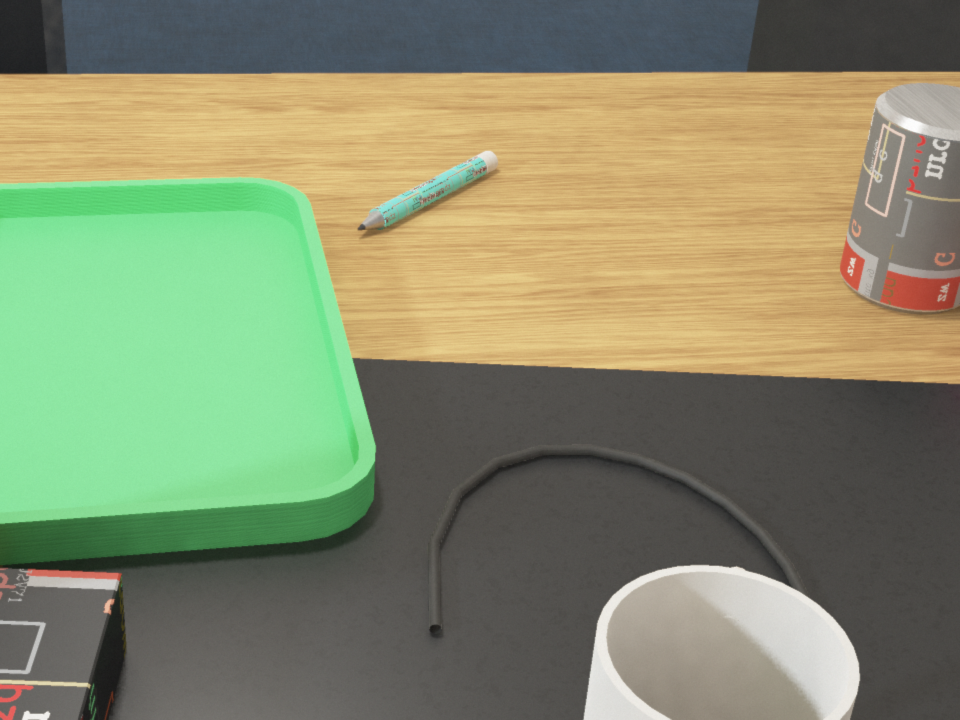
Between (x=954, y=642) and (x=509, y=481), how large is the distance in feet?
0.659

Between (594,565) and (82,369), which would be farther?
(82,369)

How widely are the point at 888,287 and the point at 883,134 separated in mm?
85

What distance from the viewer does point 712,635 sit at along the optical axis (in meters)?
0.491

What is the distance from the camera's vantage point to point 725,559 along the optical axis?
654mm

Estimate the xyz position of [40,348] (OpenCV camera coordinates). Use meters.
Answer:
(-0.215, -0.006, 0.752)

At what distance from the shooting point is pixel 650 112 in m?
1.076

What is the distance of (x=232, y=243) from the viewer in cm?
85.8

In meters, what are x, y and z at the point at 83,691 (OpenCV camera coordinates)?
(-0.132, 0.110, 0.510)

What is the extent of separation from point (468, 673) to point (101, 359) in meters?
0.271

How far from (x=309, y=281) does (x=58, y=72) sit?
1200 mm

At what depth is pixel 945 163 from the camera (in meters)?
0.801

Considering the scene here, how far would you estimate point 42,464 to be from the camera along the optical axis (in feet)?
2.206

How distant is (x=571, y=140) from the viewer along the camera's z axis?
1.025 m

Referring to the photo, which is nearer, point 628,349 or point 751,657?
point 751,657

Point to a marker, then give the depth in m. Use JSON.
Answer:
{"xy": [429, 191], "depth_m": 0.918}

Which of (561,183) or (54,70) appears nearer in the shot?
(561,183)

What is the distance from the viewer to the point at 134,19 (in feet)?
10.432
